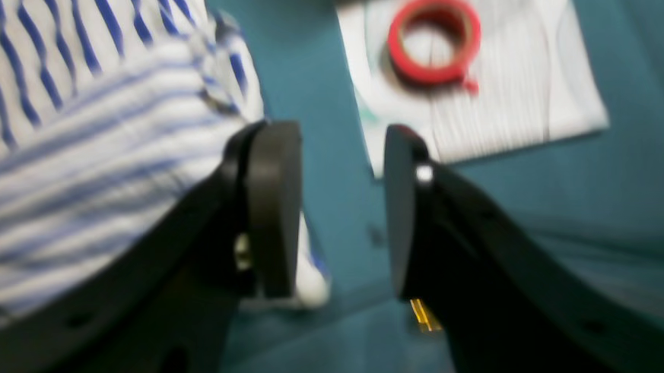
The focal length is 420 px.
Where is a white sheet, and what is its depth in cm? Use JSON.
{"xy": [474, 69], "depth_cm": 22.0}
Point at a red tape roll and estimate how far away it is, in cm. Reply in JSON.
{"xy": [433, 39], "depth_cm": 22.2}
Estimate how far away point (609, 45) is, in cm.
21.3
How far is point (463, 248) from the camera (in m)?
0.077
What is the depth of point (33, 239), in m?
0.242
